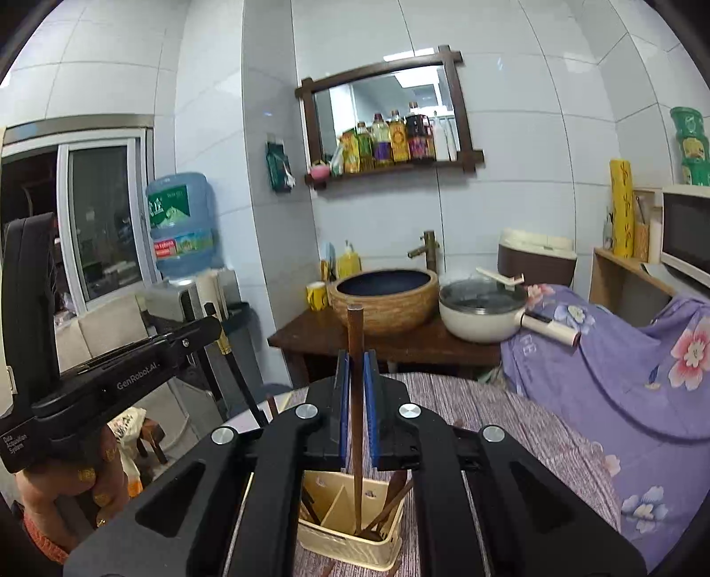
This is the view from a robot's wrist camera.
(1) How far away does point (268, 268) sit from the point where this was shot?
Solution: 39 inches, roughly.
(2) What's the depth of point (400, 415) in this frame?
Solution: Roughly 3 inches.
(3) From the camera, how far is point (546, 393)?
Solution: That's 21 inches.
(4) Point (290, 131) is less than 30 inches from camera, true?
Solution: no
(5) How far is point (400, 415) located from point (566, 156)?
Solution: Somewhere around 48 inches.
